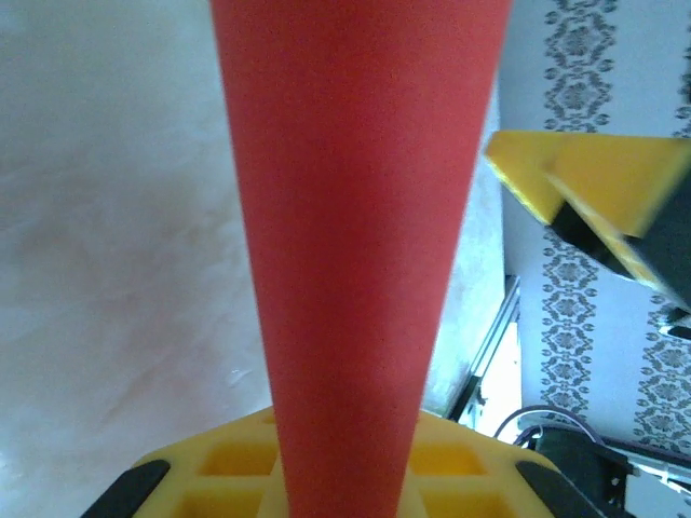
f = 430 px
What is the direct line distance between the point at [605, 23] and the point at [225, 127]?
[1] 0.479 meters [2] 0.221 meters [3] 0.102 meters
[1]
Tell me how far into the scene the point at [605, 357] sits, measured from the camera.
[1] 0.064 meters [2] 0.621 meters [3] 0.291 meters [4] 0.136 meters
[2]
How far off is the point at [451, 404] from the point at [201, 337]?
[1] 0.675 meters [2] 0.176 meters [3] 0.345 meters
[3]
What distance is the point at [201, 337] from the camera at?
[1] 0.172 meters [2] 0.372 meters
[1]
